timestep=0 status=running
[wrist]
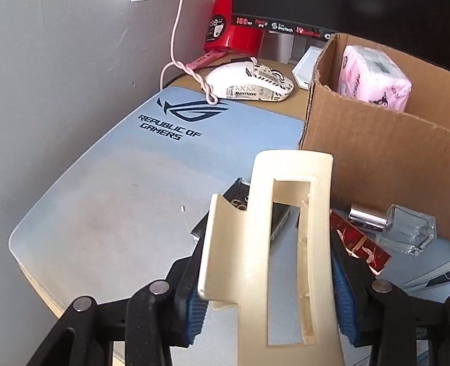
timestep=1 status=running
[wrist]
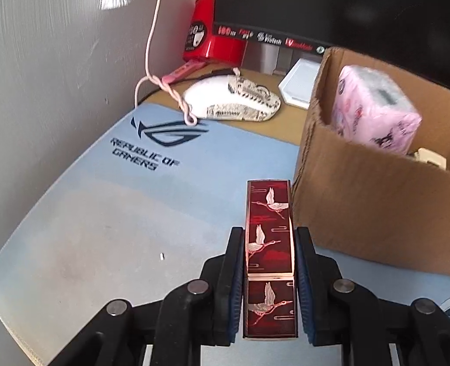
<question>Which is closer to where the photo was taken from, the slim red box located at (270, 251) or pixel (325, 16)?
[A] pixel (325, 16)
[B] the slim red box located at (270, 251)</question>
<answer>[B] the slim red box located at (270, 251)</answer>
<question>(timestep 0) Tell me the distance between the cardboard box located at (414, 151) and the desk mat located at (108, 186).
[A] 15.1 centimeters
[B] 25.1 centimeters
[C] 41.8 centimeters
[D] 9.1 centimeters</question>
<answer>[B] 25.1 centimeters</answer>
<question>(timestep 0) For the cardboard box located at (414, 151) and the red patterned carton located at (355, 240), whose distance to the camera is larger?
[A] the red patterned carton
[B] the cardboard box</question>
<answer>[A] the red patterned carton</answer>
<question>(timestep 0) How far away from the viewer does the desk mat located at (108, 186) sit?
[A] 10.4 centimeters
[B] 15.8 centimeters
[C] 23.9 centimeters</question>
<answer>[C] 23.9 centimeters</answer>
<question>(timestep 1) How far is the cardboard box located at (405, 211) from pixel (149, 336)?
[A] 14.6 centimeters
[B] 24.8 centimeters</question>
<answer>[A] 14.6 centimeters</answer>
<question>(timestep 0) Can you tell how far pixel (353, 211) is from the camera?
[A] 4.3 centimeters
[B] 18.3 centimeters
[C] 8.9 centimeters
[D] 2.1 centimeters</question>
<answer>[B] 18.3 centimeters</answer>
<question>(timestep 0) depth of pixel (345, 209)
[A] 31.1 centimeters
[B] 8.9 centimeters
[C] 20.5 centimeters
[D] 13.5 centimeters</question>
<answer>[C] 20.5 centimeters</answer>
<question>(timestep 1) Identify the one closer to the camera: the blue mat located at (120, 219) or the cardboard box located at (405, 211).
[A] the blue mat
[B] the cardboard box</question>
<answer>[B] the cardboard box</answer>
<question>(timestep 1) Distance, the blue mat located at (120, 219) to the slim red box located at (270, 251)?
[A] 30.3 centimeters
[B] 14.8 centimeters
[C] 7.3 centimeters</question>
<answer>[B] 14.8 centimeters</answer>
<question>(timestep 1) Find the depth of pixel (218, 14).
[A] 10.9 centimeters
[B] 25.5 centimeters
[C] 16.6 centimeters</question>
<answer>[B] 25.5 centimeters</answer>
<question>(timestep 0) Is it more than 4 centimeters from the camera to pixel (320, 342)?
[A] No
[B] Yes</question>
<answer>[B] Yes</answer>
